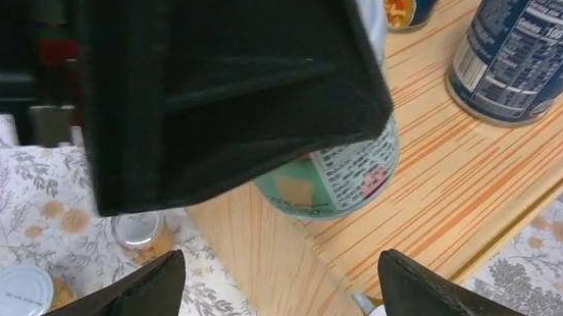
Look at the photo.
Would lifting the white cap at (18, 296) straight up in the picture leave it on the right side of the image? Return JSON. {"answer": "no"}
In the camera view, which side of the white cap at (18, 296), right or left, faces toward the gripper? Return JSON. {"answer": "right"}
